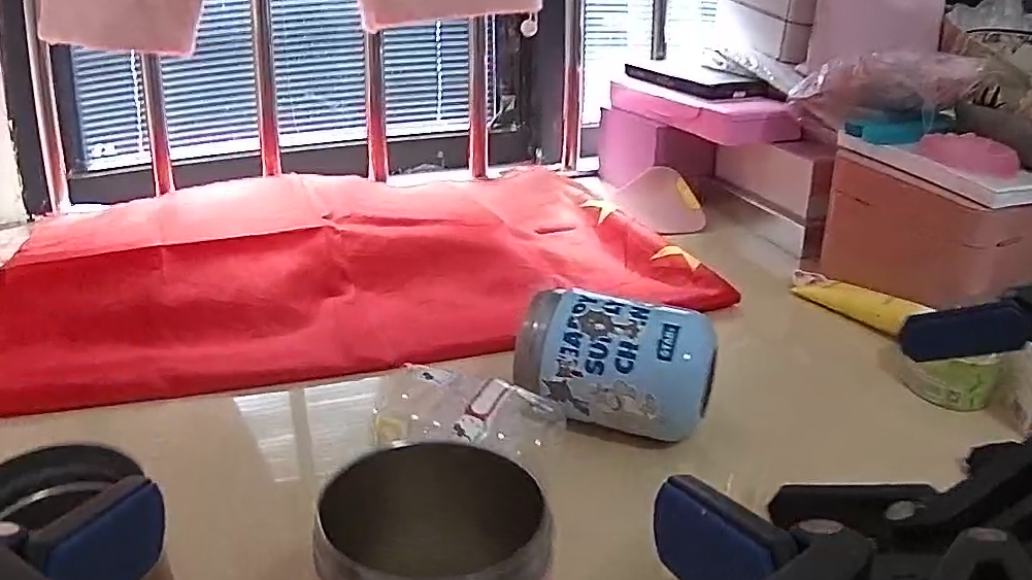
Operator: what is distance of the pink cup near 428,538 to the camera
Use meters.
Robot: Approx. 0.280 m.
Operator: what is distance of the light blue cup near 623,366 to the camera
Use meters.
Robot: Approx. 0.432 m.
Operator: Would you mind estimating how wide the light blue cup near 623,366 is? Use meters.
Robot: Approx. 0.078 m.
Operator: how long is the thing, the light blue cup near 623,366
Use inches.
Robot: Approx. 4.8 in.
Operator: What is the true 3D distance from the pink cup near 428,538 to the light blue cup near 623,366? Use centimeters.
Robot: Approx. 19.7 cm.
